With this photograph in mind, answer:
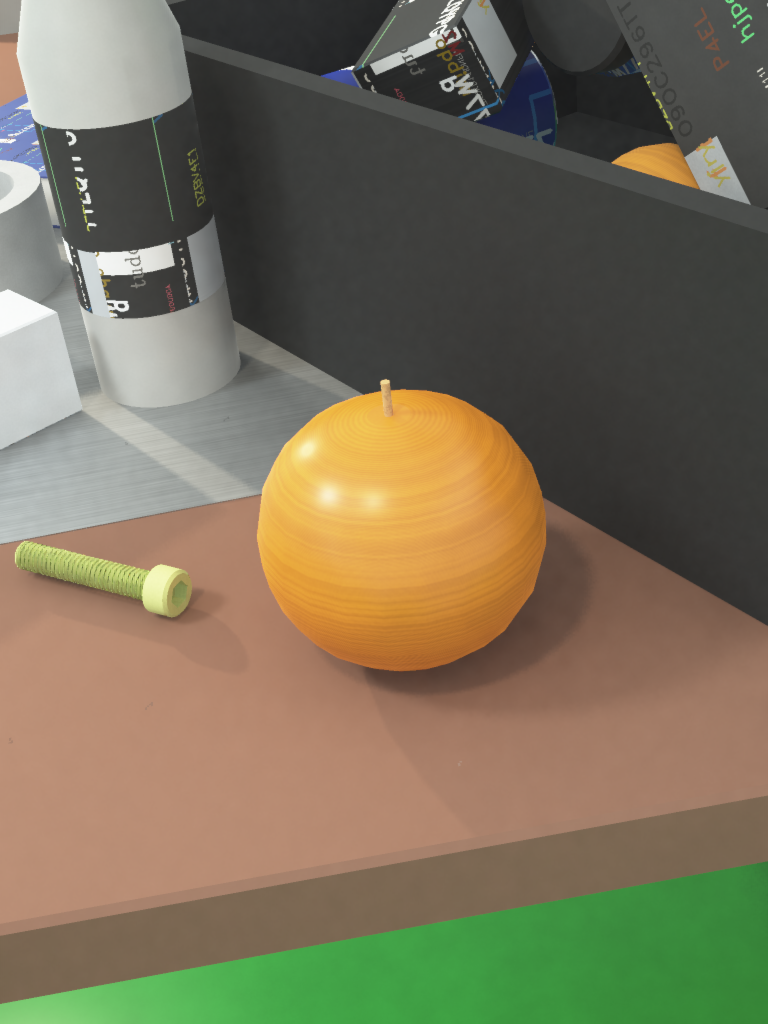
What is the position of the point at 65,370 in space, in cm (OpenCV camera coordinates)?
(-12.7, -5.7, 52.5)

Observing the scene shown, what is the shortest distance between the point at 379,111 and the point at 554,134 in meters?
0.178

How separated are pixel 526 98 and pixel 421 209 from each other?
0.167 m

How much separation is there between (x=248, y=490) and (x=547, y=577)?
12.0 centimetres

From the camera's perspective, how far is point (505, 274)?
0.418m

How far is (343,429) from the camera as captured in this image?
0.357 m

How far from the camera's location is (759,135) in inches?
16.75

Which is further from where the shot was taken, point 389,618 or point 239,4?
point 239,4

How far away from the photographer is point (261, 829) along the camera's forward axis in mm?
341

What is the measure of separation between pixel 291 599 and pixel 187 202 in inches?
8.02

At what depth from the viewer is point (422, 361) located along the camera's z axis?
479mm

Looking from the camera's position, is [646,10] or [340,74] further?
[340,74]

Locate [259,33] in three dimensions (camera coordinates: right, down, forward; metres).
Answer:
(-0.060, -0.229, 0.630)

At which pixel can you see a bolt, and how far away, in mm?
(145, 586), 412 mm

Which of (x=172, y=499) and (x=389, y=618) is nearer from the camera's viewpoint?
(x=389, y=618)

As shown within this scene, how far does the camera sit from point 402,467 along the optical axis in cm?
34.3

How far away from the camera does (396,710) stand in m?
0.373

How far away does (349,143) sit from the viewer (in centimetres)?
45.9
